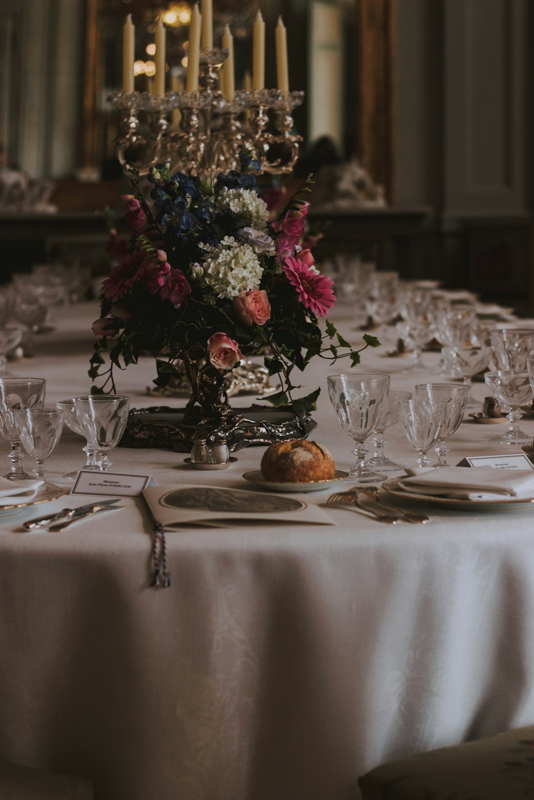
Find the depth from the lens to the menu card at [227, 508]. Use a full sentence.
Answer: From the lens, the menu card at [227, 508] is about 203 cm away.
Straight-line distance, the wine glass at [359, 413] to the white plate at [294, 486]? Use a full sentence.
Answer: A string stretched from the wine glass at [359, 413] to the white plate at [294, 486] would measure 19 cm.
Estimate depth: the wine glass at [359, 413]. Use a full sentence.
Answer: In this image, the depth of the wine glass at [359, 413] is roughly 228 cm.
